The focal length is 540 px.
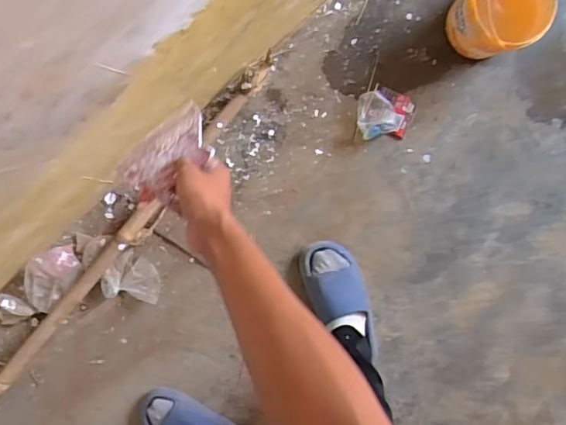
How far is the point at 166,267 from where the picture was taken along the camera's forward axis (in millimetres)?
1150

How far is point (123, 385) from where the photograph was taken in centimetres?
116.2

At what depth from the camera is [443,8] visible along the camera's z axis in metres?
1.11

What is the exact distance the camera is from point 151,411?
1139mm

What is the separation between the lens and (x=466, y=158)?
115.5cm

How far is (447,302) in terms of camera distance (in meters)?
1.18

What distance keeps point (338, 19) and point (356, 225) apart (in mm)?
430

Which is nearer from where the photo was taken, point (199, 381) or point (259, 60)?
point (259, 60)

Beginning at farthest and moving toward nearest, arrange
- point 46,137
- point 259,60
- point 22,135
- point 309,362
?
1. point 259,60
2. point 46,137
3. point 22,135
4. point 309,362

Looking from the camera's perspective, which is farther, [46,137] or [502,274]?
[502,274]

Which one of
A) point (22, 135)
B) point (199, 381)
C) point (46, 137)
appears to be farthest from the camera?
point (199, 381)

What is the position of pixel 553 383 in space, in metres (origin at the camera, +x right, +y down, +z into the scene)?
(0.608, 0.384, 1.216)

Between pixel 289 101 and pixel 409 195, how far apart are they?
12.81 inches

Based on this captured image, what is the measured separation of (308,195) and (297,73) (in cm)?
25.4

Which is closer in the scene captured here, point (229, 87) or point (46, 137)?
point (46, 137)

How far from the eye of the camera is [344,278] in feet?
3.66

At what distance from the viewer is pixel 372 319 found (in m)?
1.16

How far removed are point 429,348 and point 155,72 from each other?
0.87m

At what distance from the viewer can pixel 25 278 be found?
108.5 cm

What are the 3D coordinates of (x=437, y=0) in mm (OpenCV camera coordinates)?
(317, -436, 1110)

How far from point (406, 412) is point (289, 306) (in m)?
0.89

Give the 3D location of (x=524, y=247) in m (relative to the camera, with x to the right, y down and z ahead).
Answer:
(0.513, 0.075, 1.146)

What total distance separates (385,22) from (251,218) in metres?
0.49
